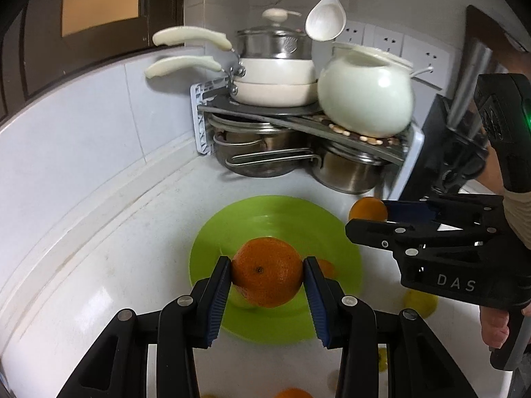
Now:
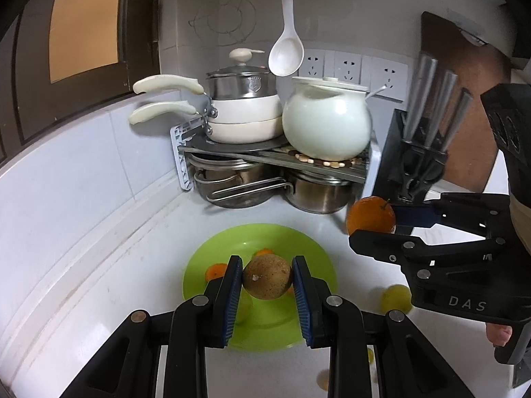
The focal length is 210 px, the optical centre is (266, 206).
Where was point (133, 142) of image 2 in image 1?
[148, 99]
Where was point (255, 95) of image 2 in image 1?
[288, 56]
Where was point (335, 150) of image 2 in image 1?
[373, 125]
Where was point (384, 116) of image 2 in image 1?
[424, 100]
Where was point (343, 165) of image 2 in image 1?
[380, 142]
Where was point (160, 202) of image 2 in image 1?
[173, 165]
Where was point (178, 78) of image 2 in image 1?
[204, 31]
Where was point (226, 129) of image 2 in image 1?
[253, 89]
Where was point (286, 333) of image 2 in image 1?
[302, 324]
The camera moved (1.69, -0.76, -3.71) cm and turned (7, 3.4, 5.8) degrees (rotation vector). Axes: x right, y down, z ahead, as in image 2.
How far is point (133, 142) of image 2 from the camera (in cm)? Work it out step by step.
In image 1: (148, 99)
Lens distortion: too large to triangulate
Estimated depth ≈ 33.8 cm
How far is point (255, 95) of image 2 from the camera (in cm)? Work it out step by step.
In image 1: (288, 56)
Lens distortion: too large to triangulate
Estimated depth ≈ 34.8 cm
